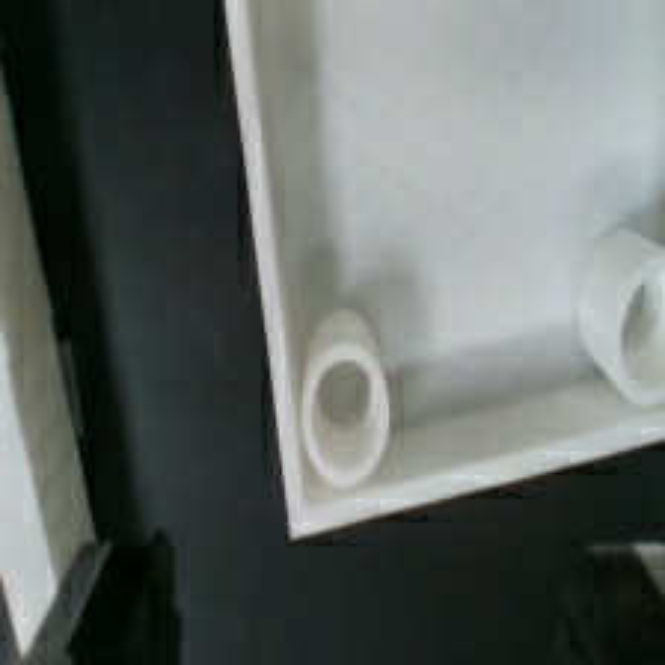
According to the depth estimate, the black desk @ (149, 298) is 194 mm from the camera.
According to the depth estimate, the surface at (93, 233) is 188 mm from the camera.
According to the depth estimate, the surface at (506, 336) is 199 mm from the camera.
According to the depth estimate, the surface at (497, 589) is 222 mm from the camera.
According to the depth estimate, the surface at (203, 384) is 200 mm from the camera.
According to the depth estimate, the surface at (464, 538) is 217 mm from the camera.
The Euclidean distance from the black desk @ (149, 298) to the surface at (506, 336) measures 149 mm.
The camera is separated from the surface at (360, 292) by 193 mm.
